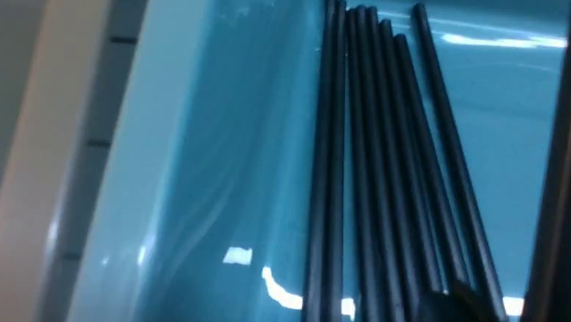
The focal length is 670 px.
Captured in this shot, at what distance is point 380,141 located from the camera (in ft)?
0.688

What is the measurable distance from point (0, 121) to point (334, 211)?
0.122m

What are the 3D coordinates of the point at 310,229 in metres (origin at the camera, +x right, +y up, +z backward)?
(0.007, -0.021, -0.203)

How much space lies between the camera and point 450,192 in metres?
0.212

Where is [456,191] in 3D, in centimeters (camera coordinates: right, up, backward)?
(5.2, -0.9, -21.2)

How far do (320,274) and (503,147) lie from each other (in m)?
0.074

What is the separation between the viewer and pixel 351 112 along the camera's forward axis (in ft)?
0.707

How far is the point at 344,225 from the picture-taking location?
20.6 cm

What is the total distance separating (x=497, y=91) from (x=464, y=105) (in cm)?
1.2

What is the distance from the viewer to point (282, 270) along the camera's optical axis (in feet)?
0.666

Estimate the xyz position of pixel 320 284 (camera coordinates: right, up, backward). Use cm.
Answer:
(1.0, -3.6, -19.8)

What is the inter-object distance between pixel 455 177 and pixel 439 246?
0.024 metres

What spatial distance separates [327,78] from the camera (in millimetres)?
216

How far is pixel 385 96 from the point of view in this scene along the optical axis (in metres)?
0.215

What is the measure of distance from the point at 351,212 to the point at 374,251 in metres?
0.015

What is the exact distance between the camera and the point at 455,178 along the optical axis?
21.1cm

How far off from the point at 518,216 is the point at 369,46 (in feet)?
0.234

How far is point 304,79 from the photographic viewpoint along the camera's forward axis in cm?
21.8
